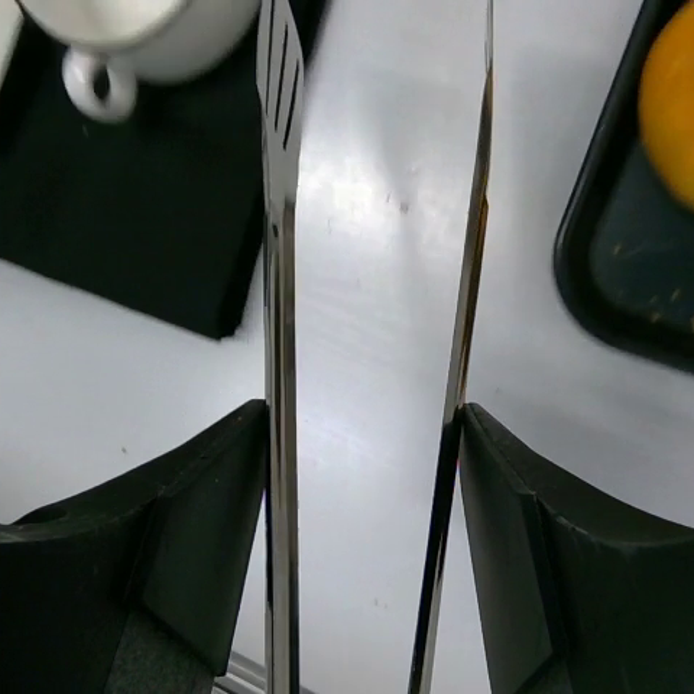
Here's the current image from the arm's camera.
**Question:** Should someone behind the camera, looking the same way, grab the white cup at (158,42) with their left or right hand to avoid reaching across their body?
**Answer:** left

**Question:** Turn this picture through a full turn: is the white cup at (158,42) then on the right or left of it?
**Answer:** left

